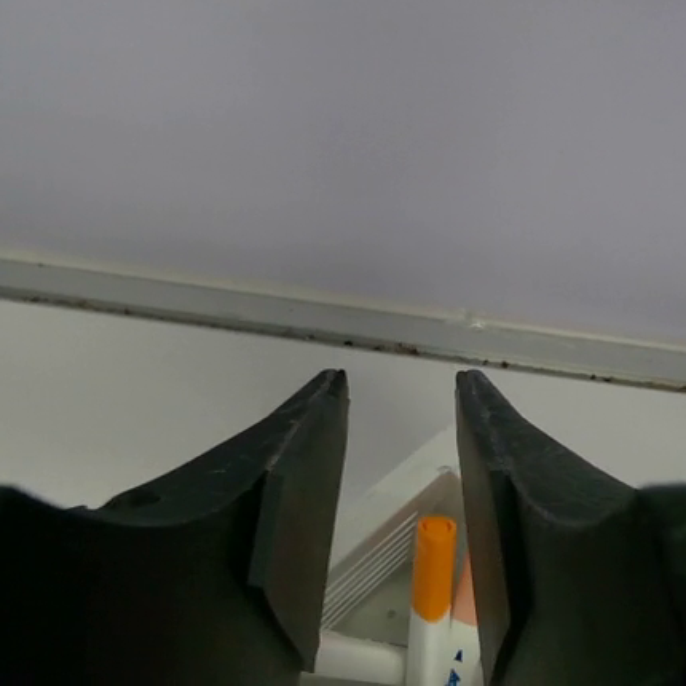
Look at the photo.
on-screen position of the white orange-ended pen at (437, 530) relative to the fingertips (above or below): Below.
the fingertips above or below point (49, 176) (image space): Below.
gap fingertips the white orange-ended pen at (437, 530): 7.5 cm.
